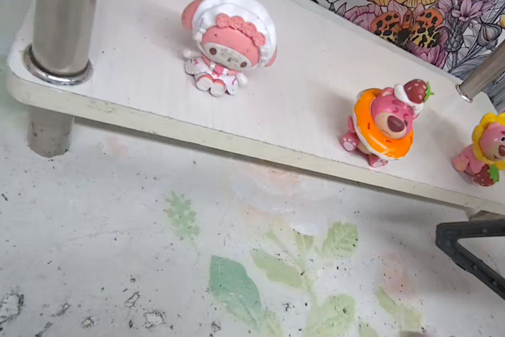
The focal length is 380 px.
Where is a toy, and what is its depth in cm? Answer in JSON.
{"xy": [227, 20], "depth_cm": 21.3}
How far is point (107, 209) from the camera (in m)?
0.240
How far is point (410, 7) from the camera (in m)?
0.678
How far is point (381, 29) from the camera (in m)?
0.702
